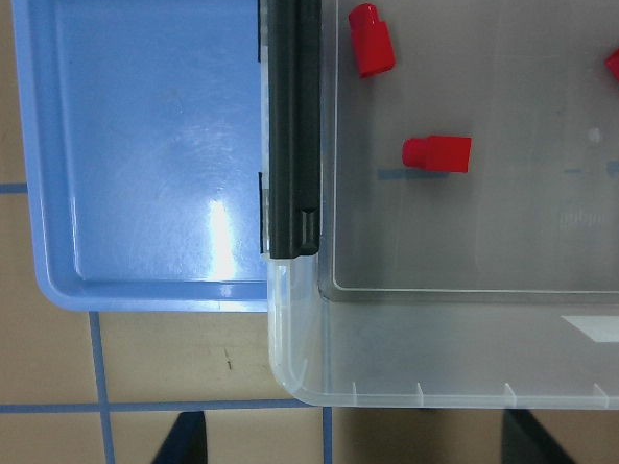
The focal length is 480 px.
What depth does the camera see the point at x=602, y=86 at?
45.1 cm
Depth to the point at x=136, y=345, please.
51.0 cm
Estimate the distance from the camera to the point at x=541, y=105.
45.6 cm
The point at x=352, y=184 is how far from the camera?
47.4 cm
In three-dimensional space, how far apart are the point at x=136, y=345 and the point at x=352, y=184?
28.2 cm
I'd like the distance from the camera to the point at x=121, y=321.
50.6 cm
